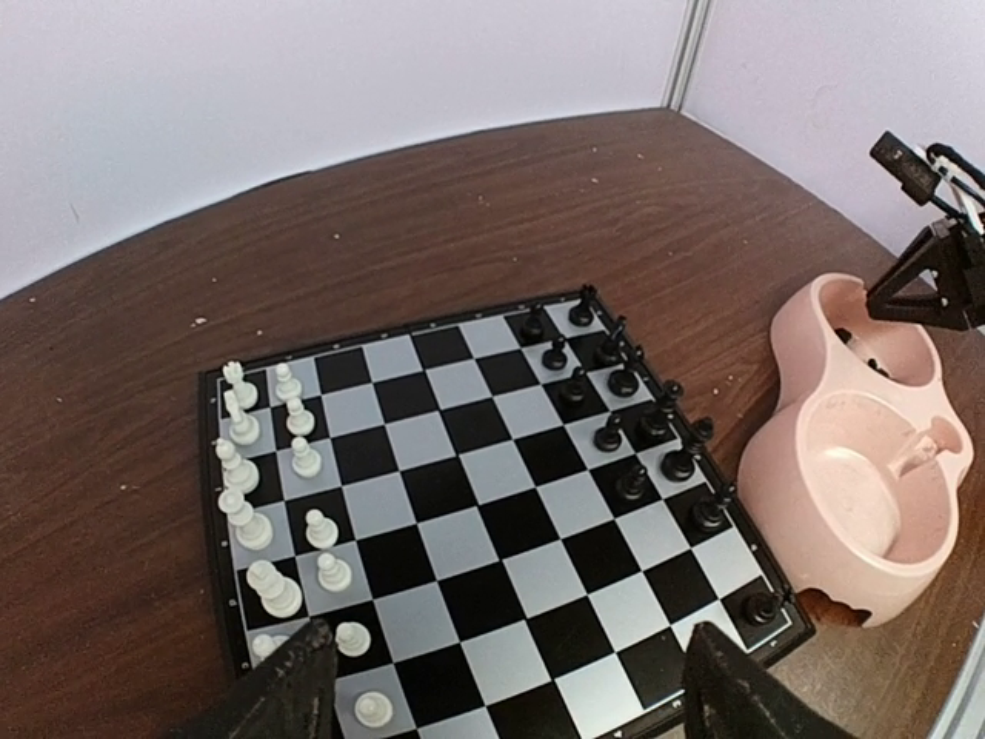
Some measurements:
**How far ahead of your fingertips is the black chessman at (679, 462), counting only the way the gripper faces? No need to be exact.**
17cm

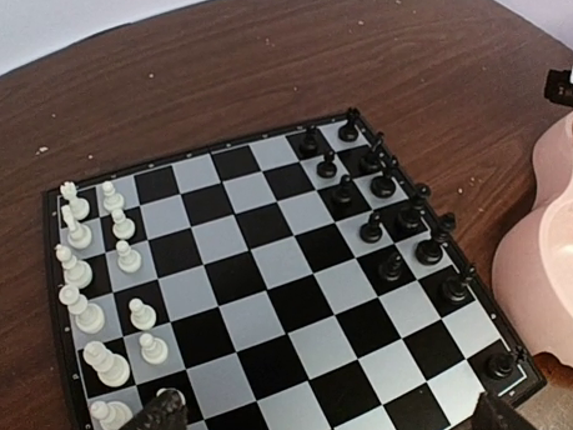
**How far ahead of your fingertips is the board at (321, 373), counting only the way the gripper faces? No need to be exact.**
10cm

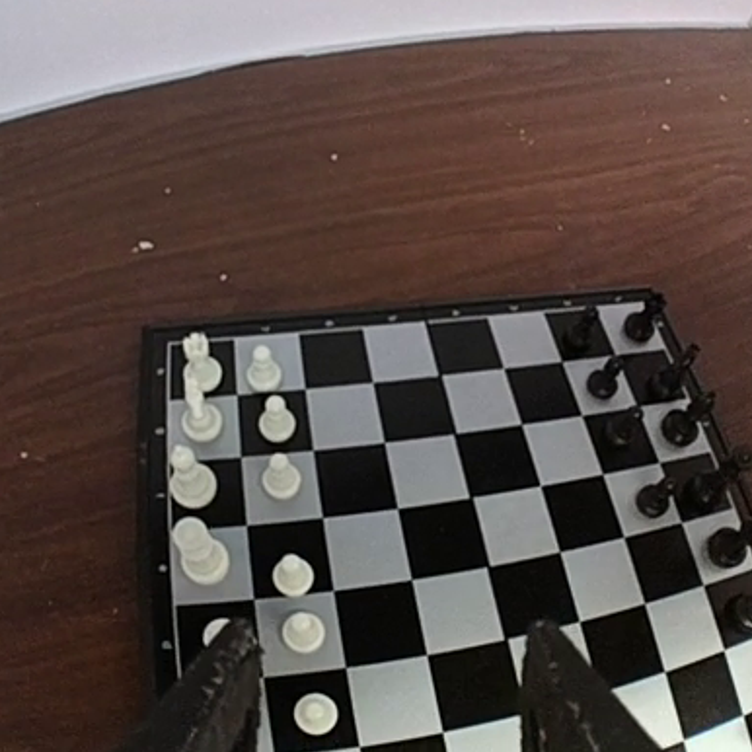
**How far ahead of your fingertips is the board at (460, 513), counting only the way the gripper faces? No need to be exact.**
15cm

